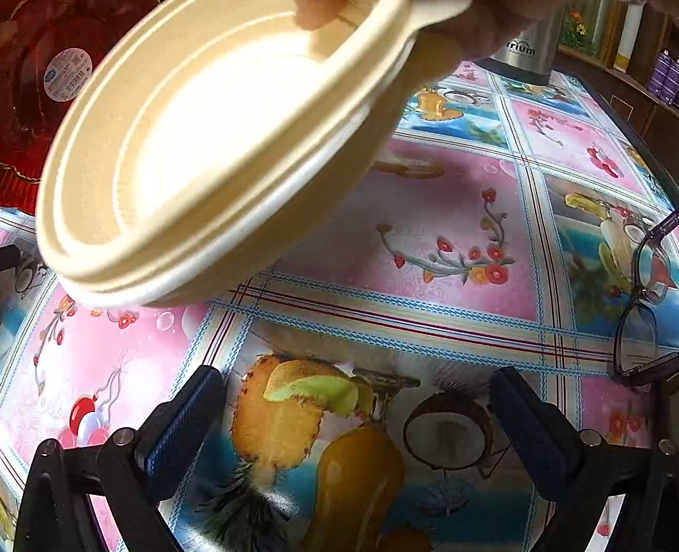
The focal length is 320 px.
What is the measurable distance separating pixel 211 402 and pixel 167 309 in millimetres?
60

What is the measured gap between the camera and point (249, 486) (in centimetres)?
9.3

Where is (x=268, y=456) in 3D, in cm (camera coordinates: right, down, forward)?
(-2.6, 6.4, 10.0)

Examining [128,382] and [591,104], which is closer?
[128,382]

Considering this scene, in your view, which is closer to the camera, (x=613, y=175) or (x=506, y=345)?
(x=506, y=345)

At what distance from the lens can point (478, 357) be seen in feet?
0.388

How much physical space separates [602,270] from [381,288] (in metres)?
0.134

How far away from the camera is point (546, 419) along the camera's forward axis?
0.227 feet

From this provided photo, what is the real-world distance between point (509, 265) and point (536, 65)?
1.227 feet

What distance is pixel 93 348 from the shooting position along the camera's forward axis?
0.125 meters

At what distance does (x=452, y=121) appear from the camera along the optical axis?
0.771ft

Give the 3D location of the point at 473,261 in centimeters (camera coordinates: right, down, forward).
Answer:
(6.6, -0.7, 14.7)

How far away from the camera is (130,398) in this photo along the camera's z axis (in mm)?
111

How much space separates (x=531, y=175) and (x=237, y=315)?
210mm

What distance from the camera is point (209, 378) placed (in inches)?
3.98

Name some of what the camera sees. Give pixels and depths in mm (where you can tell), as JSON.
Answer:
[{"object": "nested cream plastic bowls", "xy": [217, 135]}, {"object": "fruit-print tablecloth", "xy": [445, 239], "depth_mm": 156}]

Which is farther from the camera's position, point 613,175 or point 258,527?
point 613,175

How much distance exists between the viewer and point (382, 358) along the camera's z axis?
4.78 inches
